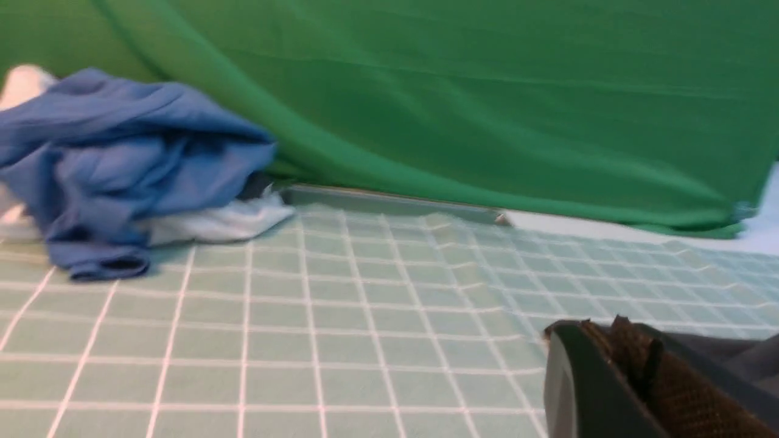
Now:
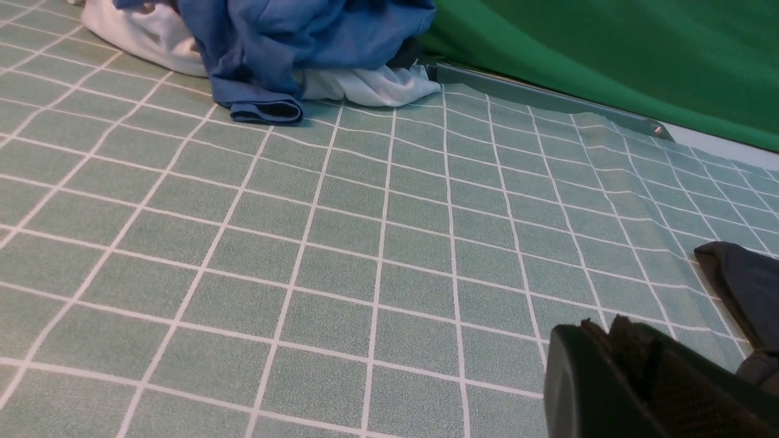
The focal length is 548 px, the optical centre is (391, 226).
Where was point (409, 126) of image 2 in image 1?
[266, 254]
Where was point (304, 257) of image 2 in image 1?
[157, 425]
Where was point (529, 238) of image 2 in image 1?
[393, 349]
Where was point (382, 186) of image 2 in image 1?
[240, 325]
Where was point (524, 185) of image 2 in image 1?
[384, 295]
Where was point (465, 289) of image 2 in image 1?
[333, 419]
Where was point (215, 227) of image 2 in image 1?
[54, 410]
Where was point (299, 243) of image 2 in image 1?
[151, 407]
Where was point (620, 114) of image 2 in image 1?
[465, 210]
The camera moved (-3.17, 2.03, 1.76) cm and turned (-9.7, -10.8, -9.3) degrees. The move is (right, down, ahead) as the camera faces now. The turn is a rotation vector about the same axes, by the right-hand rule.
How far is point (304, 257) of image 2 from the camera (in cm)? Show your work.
In image 1: (157, 425)
Lens distortion: small
Without the rotation = (157, 425) rotated by (9.7, 10.8, 9.3) degrees = (259, 289)
Disparity in x = 259 − 304 = -45 px
Pixels from centre = 259 − 391 = -132 px
Depth = (focal length × move right − pixels from centre × move ahead) / disparity = (548 × (-3.17) − (-132) × 1.76) / (-45) = (-1737.16 − (-232.32)) / (-45) = -1504.84 / (-45) = 33.4 cm
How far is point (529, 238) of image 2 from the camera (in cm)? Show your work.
In image 1: (393, 349)
Lens distortion: small
Without the rotation = (393, 349) rotated by (9.7, 10.8, 9.3) degrees = (484, 263)
Disparity in x = 484 − 529 = -45 px
Pixels from centre = 484 − 391 = 93 px
Depth = (focal length × move right − pixels from centre × move ahead) / disparity = (548 × (-3.17) − 93 × 1.76) / (-45) = (-1737.16 − 163.68) / (-45) = -1900.84 / (-45) = 42.2 cm
